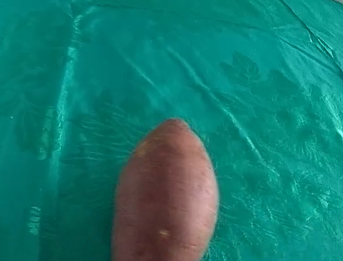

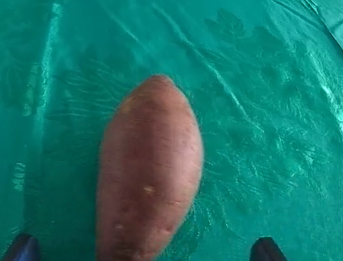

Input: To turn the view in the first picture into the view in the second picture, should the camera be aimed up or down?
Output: down
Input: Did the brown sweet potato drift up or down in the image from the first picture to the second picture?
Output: up
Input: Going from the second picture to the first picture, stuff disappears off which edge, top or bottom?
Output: bottom
